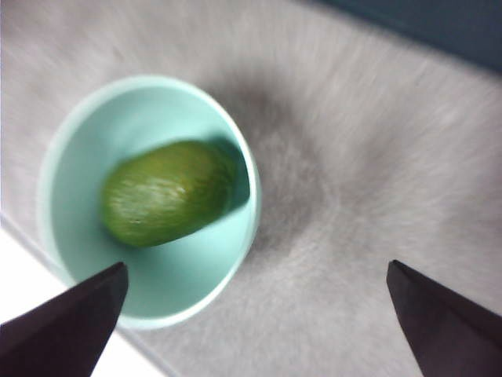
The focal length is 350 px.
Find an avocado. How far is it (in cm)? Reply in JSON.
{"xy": [169, 192], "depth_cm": 17.6}
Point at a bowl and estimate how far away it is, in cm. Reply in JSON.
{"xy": [133, 118], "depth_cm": 20.8}
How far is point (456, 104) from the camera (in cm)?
18.5
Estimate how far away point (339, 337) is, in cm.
19.3
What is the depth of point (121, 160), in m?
0.221
